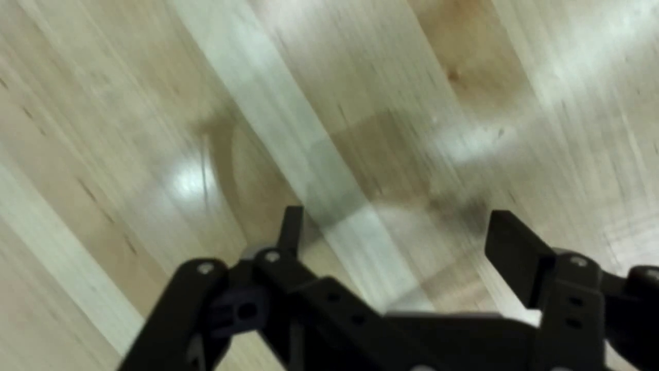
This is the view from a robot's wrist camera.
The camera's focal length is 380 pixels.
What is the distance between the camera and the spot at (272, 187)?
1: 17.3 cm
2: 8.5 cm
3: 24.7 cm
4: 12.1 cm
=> 1: 17.3 cm
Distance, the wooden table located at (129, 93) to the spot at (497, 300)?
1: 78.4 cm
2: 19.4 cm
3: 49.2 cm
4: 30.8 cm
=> 2: 19.4 cm
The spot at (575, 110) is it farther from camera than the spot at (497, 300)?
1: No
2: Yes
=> 1: No
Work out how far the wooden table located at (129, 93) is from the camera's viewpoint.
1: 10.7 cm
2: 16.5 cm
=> 2: 16.5 cm
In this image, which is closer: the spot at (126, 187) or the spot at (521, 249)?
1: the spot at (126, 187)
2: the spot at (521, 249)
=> 2: the spot at (521, 249)
